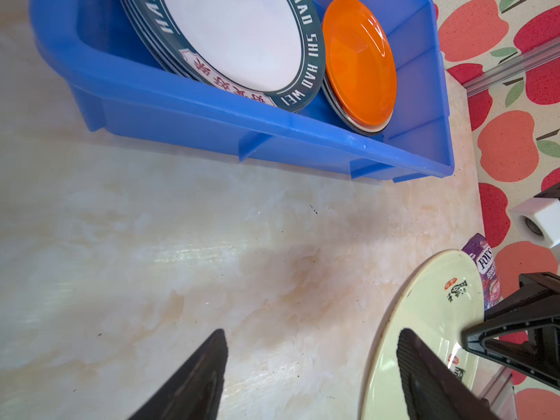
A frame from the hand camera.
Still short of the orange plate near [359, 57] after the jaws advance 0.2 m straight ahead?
yep
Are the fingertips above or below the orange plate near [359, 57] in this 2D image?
below
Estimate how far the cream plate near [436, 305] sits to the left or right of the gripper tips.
0.092 m right
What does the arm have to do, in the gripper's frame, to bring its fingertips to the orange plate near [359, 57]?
0.069 m right, 0.113 m up, 0.323 m forward
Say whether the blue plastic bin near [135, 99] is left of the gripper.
yep
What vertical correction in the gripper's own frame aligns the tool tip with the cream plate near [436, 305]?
0.052 m down
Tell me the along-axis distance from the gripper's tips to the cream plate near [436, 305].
0.062 m
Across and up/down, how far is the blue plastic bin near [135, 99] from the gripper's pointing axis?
0.077 m left, 0.080 m up
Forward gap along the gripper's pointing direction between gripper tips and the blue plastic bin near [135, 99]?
0.051 m
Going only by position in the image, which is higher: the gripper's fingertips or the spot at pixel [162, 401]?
the gripper's fingertips
